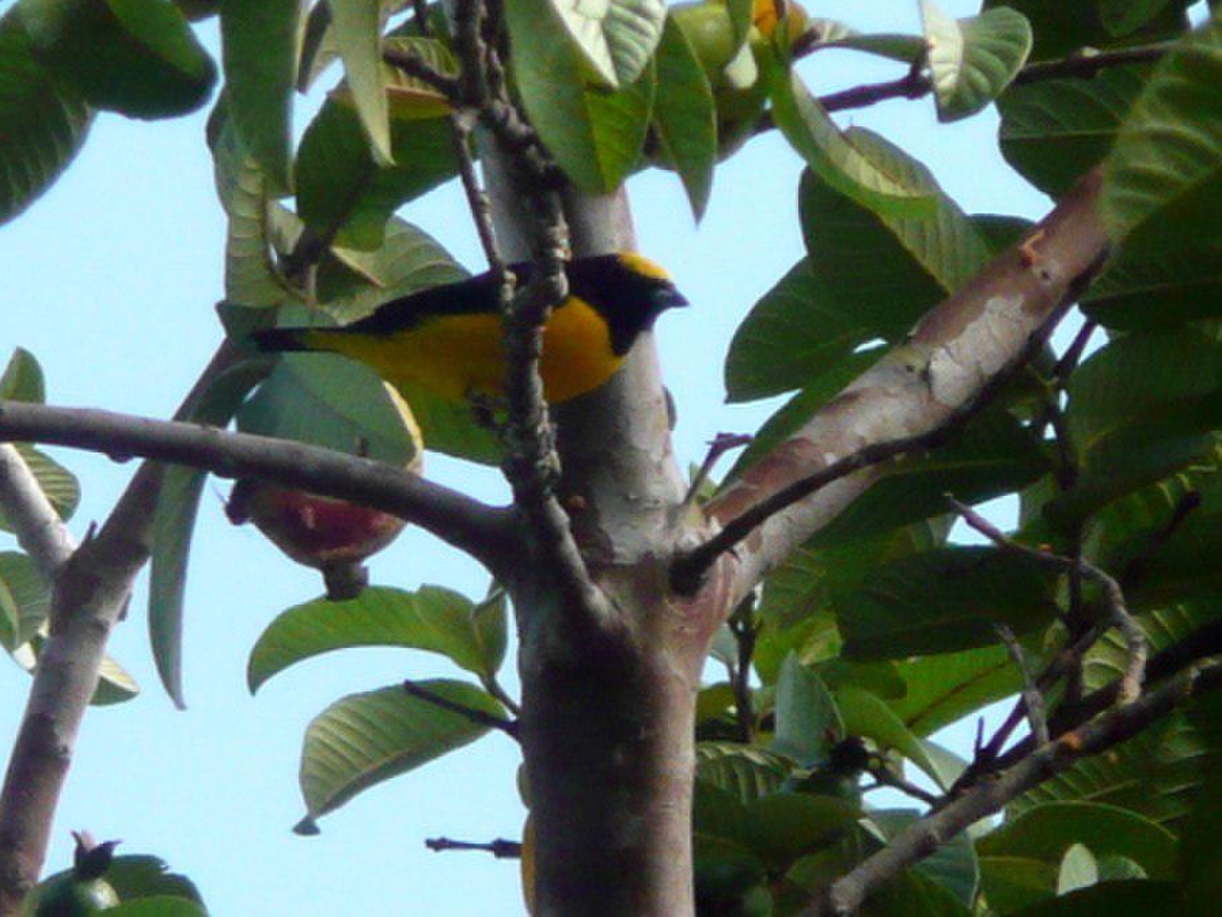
(1) From this vantage point, how far off is the broad green leaf at (182, 525)? Answer in a sentence.
Solution: The depth is 65.3 cm.
(2) From this vantage point, how far off is pixel (608, 624)? Answer in a sentence.
Solution: The depth is 57.1 cm.
(3) From this vantage point, how far off is the bare branch at (909, 391)? Answer in a sentence.
Solution: The depth is 64.6 cm.
(4) From this vantage point, how far off is pixel (19, 165)? Answer in a sentence.
Solution: The depth is 63.0 cm.
(5) From this vantage point, how far off is pixel (663, 560)? Answer in a sentence.
Solution: The depth is 58.9 cm.
(6) From this vantage point, how far off is pixel (331, 379)? Answer in a sentence.
Solution: The depth is 63.7 cm.
(7) Straight-line distance, the bare branch at (909, 391) to the broad green leaf at (182, 525)? Tell me briefly.
Solution: Looks like 15.9 cm.
